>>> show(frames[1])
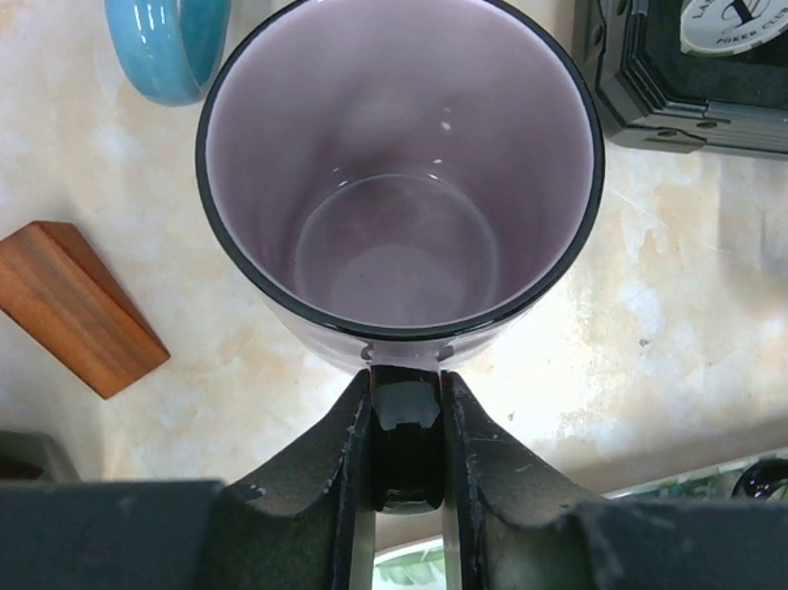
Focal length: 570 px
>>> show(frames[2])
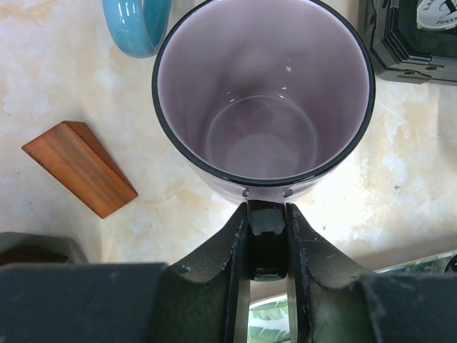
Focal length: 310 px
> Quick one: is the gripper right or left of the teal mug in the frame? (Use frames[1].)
right
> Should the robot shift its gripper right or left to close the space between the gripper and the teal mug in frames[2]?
left
